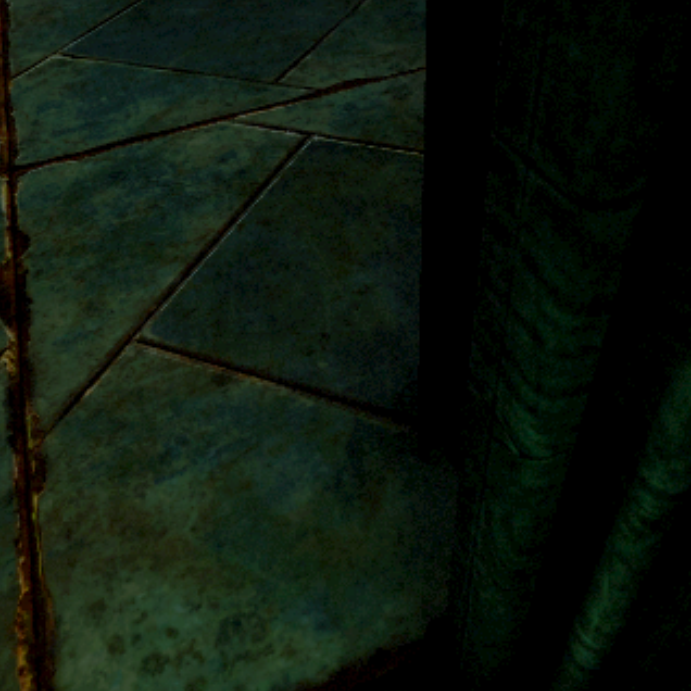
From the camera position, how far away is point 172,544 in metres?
3.01

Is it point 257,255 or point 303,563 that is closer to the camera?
point 303,563

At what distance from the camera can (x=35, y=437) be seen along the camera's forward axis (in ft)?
11.1

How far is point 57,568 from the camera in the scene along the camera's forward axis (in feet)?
9.73

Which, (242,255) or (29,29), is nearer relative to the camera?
(242,255)

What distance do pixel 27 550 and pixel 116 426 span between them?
2.10 ft

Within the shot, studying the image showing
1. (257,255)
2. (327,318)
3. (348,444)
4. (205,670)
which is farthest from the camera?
(257,255)

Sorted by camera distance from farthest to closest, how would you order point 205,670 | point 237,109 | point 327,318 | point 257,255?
1. point 237,109
2. point 257,255
3. point 327,318
4. point 205,670

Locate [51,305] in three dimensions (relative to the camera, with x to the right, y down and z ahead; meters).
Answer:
(-1.69, -0.25, 3.97)

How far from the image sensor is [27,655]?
2.76m

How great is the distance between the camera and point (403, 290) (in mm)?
3903

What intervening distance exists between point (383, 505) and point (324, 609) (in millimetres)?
480

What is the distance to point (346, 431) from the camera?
10.9 feet

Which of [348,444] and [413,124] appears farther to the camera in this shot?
[413,124]

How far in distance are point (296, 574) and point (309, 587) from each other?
0.24 feet

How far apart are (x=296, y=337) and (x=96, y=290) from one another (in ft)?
4.17

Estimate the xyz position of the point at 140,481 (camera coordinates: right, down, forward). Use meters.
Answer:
(-0.91, 0.58, 3.20)

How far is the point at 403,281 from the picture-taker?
155 inches

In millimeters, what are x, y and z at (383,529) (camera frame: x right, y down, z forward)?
(157, 729, 3004)

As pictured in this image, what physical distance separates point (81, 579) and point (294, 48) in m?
4.79

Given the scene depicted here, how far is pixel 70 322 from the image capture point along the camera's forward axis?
152 inches

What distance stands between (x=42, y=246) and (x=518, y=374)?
153 inches

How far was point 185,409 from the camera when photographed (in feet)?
11.3
